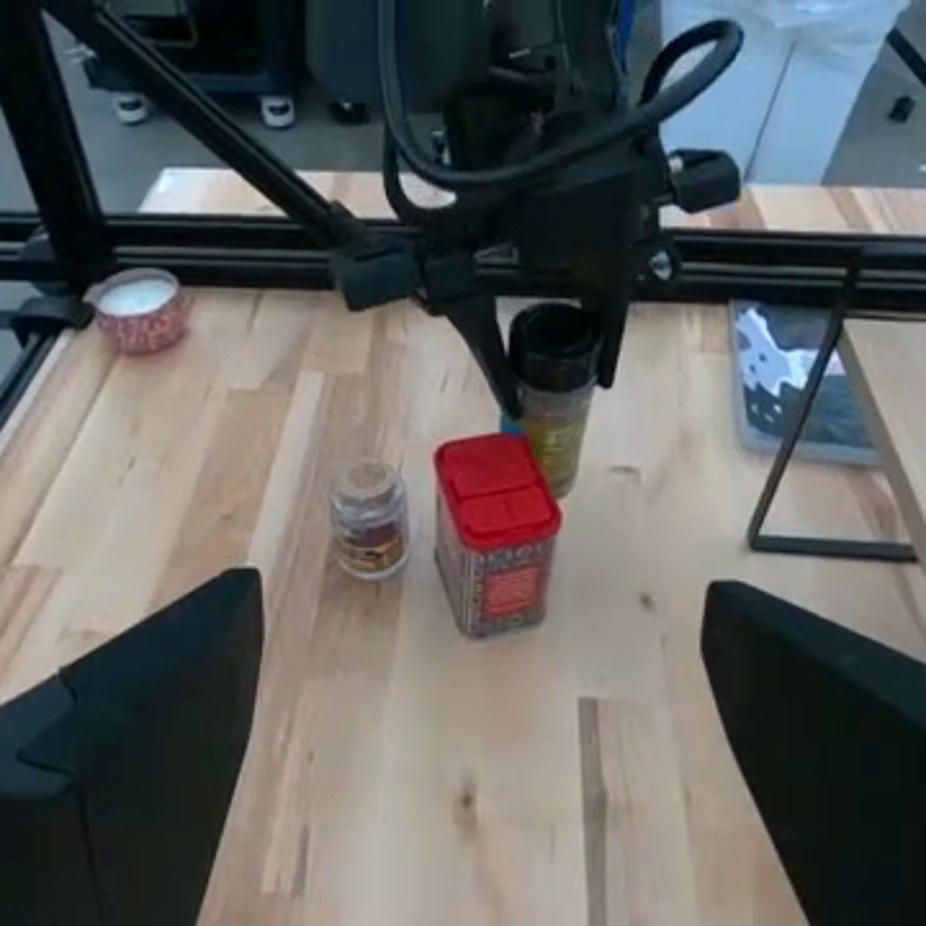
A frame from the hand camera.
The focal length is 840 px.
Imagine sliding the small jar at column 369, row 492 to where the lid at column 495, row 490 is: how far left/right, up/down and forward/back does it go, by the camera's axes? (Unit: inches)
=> 2.3 right / 0.1 up / 1.2 back
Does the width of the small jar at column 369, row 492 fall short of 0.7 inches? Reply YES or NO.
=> NO
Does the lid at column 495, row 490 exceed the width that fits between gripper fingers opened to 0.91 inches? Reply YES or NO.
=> YES
